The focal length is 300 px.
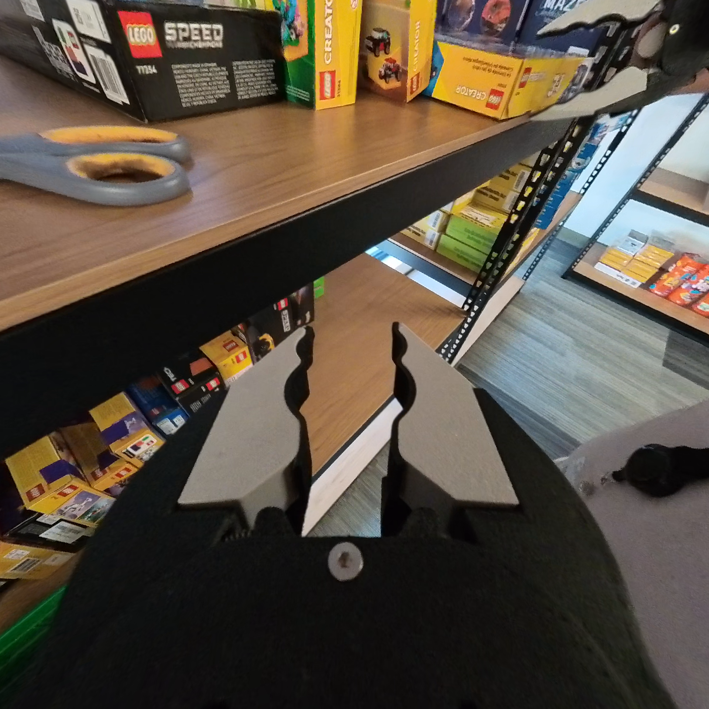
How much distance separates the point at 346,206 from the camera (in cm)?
19.8

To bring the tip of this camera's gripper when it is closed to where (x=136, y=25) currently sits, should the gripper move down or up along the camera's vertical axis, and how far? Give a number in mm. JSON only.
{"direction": "up", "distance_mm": 190}

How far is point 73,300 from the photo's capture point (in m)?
0.113

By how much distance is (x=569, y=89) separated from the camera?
389 millimetres

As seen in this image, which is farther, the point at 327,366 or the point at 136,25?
the point at 327,366

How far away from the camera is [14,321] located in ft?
0.340

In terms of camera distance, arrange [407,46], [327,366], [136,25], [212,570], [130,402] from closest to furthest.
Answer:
[212,570]
[136,25]
[407,46]
[130,402]
[327,366]

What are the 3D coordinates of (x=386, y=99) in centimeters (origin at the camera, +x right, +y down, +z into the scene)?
(3.6, -28.7, 33.6)

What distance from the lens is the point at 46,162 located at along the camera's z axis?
0.139 m

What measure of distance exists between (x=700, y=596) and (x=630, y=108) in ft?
1.386

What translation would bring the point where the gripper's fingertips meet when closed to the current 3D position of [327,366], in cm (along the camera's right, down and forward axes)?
(-6.6, 4.3, 57.9)

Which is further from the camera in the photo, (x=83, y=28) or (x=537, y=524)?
(x=83, y=28)

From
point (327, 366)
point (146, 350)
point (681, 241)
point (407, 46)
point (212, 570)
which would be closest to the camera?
point (212, 570)

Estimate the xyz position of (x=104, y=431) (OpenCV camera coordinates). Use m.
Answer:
(-0.332, 0.102, 0.395)

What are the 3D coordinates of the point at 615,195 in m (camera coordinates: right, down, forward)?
(2.012, -1.225, 2.297)

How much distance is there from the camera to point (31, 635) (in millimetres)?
365

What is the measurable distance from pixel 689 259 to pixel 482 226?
2030 mm

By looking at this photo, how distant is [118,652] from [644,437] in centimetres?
31.1

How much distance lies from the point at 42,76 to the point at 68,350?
317 mm

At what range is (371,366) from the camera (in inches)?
29.40

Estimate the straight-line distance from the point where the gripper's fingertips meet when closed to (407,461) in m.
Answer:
0.092

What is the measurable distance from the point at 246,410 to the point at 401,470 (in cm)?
4.7

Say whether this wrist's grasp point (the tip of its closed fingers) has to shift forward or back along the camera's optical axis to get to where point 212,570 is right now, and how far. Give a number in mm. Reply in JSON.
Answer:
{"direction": "back", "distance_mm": 104}

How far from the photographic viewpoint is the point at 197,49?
0.214m

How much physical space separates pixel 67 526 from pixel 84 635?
54.9cm

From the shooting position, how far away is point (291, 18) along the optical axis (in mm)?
246

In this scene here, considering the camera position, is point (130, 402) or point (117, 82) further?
point (130, 402)
